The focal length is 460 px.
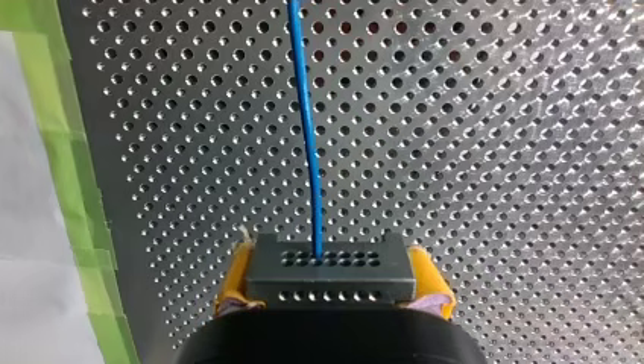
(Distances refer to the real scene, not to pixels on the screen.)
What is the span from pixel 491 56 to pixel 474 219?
0.475ft

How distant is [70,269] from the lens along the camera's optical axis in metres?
0.477

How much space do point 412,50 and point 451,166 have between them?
0.347ft

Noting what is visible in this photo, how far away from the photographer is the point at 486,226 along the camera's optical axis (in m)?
0.418

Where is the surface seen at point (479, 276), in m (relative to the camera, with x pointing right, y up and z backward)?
(0.152, -0.080, -0.449)

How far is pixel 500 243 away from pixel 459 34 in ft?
0.647

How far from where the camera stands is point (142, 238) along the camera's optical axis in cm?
44.7

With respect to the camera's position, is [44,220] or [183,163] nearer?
[183,163]

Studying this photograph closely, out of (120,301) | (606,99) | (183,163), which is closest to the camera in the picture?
(606,99)

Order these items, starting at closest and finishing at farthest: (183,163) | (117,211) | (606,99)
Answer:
(606,99), (183,163), (117,211)

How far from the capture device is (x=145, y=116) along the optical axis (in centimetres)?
37.9

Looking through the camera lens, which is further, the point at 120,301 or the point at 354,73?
the point at 120,301

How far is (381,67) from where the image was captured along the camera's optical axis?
349 mm

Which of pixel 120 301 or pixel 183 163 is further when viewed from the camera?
pixel 120 301

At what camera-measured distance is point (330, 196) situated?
409mm

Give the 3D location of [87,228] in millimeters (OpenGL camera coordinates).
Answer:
(-229, -32, -444)

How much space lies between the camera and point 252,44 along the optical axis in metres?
0.344

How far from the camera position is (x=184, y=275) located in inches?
18.52

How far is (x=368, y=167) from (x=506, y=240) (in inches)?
5.84

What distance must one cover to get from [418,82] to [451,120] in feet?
0.139

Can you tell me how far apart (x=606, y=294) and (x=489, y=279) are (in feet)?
0.377

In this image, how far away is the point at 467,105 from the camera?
14.08 inches

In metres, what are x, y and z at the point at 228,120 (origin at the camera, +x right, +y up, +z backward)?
(-0.079, 0.061, -0.376)
